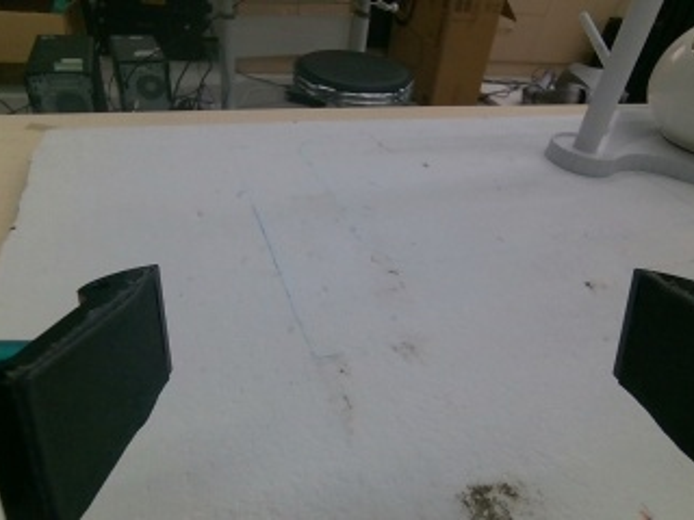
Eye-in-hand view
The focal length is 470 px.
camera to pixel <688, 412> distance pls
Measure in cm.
Its depth is about 7.2 cm.
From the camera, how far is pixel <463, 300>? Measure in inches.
Roughly 9.7 in.
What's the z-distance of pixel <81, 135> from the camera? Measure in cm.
The camera is 34.6 cm from pixel <81, 135>.
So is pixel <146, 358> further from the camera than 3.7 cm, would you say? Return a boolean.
true
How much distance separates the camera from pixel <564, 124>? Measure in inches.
Roughly 19.0 in.
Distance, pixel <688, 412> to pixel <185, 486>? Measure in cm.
About 14.3 cm apart.
